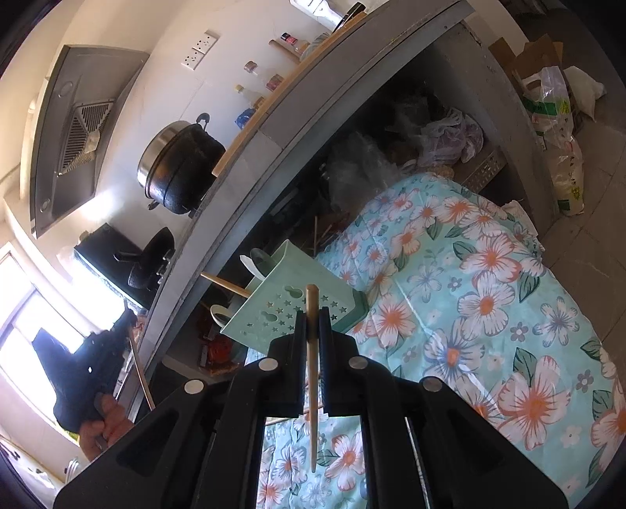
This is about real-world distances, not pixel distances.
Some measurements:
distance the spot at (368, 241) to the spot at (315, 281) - 16 centimeters
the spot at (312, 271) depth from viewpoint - 30 centimeters
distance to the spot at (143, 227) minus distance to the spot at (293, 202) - 25 centimeters
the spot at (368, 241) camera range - 42 centimeters
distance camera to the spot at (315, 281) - 30 centimeters
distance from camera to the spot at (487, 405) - 13 centimeters
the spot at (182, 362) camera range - 88 centimeters
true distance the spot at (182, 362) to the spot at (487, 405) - 108 centimeters
